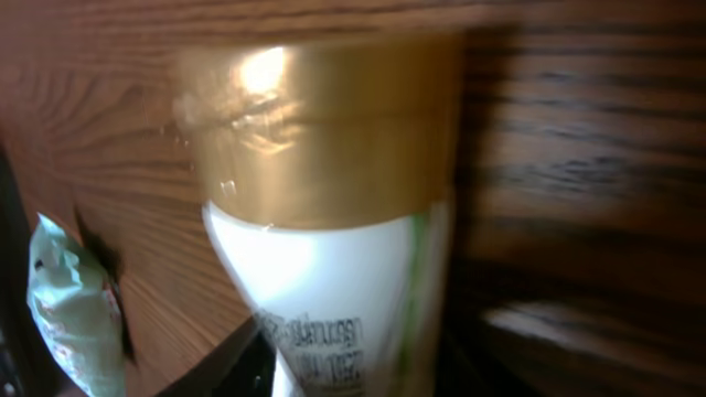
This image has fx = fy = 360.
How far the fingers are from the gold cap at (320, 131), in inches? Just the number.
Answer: 2.2
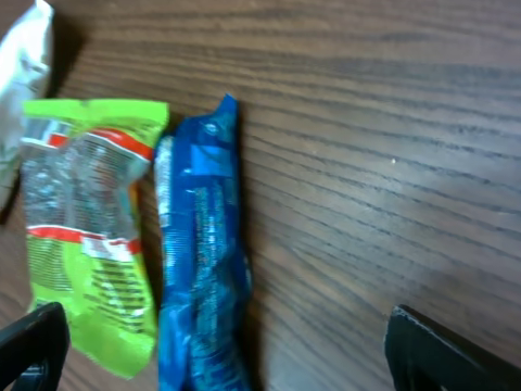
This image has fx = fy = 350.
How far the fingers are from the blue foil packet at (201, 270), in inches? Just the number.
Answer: 2.9
